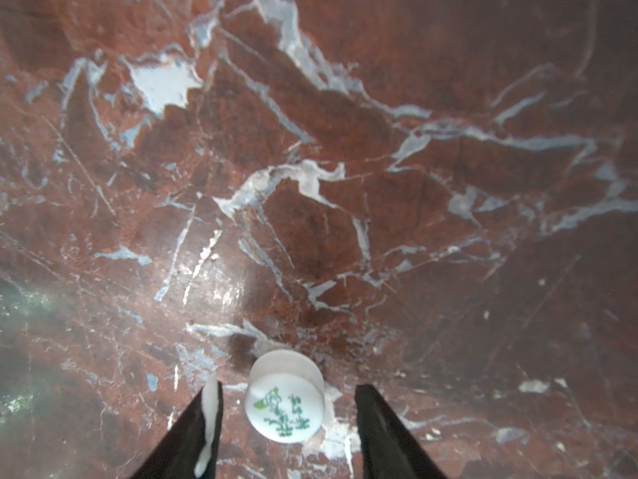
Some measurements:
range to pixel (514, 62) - 3 inches
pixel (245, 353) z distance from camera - 4 inches
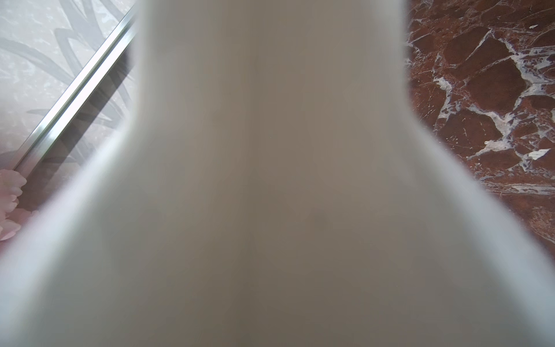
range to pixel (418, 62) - 15 inches
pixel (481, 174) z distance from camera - 10 inches
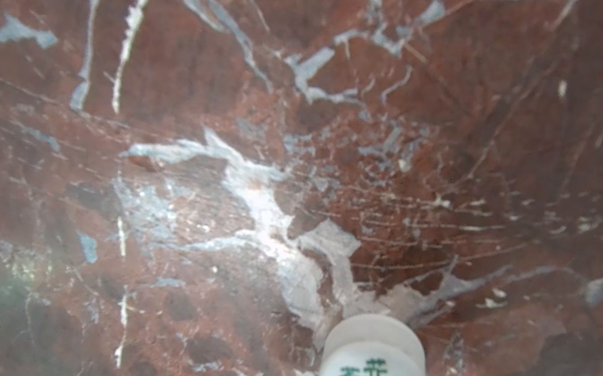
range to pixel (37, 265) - 5 inches
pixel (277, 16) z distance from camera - 3 inches
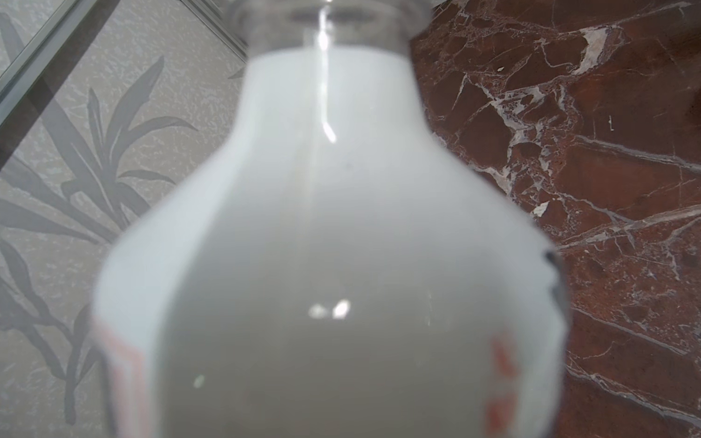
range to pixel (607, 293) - 10 inches
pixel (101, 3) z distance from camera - 21 inches
